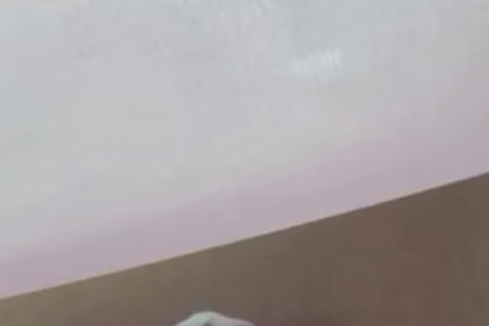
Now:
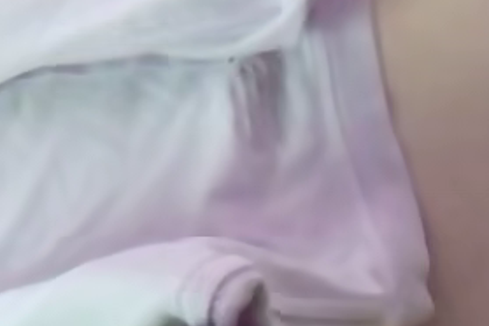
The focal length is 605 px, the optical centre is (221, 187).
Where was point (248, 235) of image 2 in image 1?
out of view
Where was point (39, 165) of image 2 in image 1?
out of view
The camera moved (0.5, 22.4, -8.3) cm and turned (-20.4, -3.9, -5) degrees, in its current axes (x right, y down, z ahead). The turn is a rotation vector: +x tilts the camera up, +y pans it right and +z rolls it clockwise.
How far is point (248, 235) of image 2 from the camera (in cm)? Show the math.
In image 1: out of view, so can't triangulate
Depth ≈ 23.9 cm
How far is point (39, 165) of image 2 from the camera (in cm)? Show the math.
In image 1: out of view, so can't triangulate
Depth ≈ 28.3 cm
